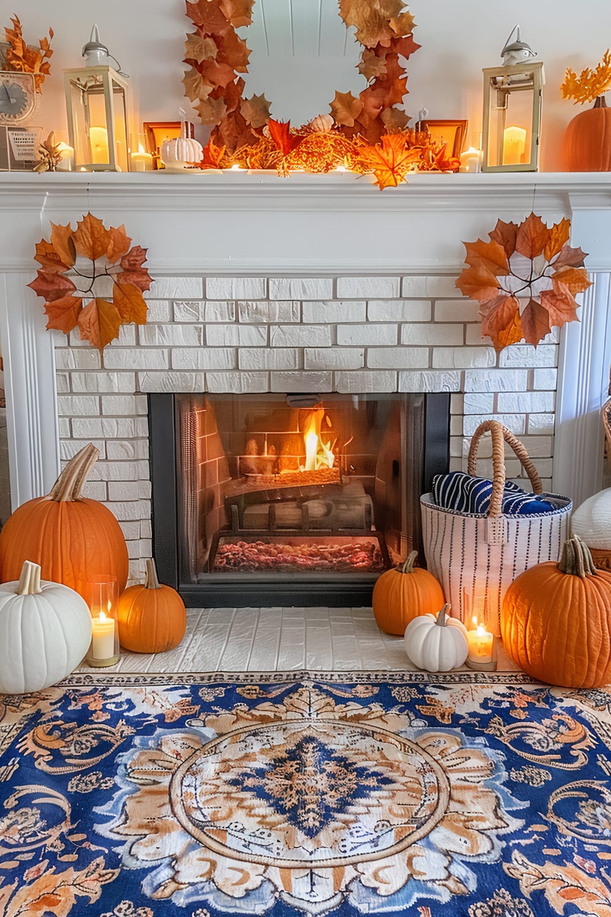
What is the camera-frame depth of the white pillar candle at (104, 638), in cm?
207.0
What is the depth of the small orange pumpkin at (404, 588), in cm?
223.8
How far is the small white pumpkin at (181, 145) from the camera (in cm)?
220.9
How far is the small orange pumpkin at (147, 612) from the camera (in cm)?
214.5
